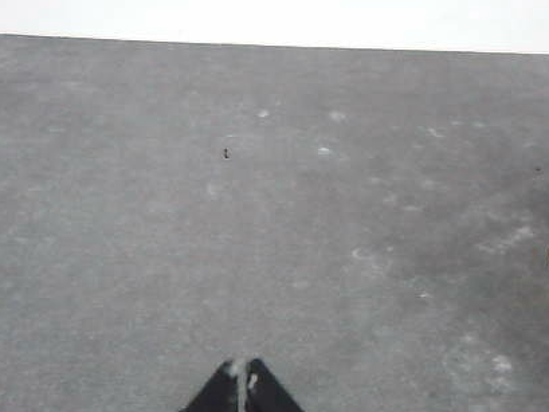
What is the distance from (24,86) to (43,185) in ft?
0.676

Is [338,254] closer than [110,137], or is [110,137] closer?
[338,254]

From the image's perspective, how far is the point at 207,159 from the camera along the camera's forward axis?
0.470 metres

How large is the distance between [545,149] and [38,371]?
420 millimetres

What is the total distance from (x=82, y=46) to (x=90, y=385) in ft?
1.709

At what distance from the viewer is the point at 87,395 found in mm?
265

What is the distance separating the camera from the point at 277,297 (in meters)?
0.331

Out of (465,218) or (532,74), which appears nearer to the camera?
(465,218)

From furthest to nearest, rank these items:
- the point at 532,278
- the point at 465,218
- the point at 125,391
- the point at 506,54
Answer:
the point at 506,54 → the point at 465,218 → the point at 532,278 → the point at 125,391

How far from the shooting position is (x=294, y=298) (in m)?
0.331

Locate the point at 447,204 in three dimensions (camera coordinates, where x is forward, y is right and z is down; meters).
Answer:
(0.426, 0.118, -0.001)

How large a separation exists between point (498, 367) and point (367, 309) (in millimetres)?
69

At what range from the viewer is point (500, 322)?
32.4cm

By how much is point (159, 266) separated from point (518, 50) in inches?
22.05

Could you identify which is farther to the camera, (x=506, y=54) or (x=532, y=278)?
(x=506, y=54)

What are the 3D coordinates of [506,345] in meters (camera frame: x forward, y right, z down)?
(0.308, 0.115, 0.070)

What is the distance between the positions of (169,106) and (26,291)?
0.271 metres

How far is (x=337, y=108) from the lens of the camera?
0.567 m

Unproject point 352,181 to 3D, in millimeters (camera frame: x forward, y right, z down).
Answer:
(448, 56, -17)

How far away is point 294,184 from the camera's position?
1.445 ft

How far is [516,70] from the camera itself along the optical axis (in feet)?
2.227

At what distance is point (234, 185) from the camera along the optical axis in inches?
17.18

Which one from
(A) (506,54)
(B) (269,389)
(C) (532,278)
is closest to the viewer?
(B) (269,389)
